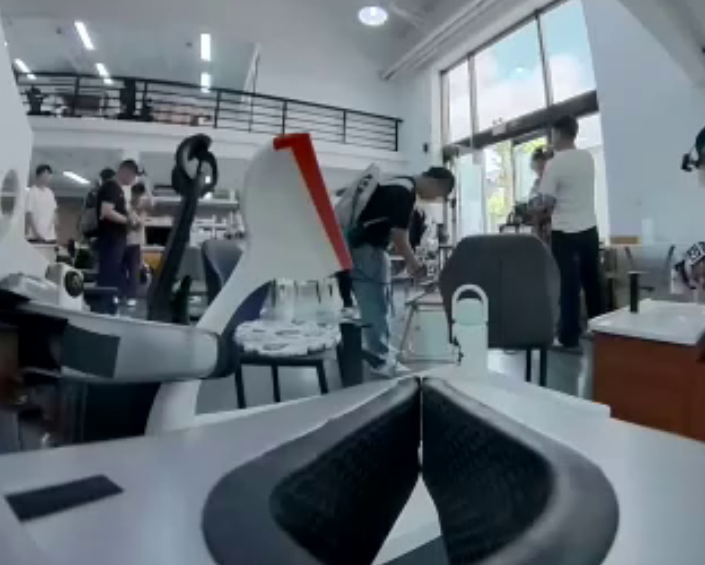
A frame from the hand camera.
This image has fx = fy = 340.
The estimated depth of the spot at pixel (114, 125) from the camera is 514.0 cm.
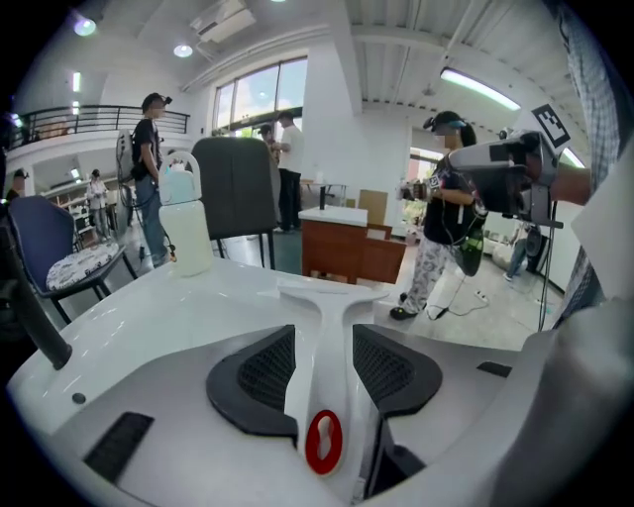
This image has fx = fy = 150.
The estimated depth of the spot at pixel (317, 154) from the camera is 295.2 cm.
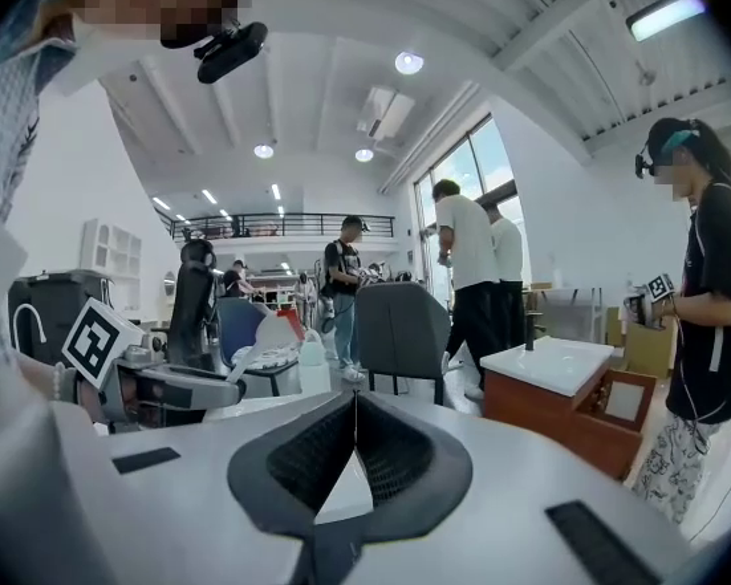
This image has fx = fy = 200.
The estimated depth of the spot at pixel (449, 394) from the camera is 145.4 cm.
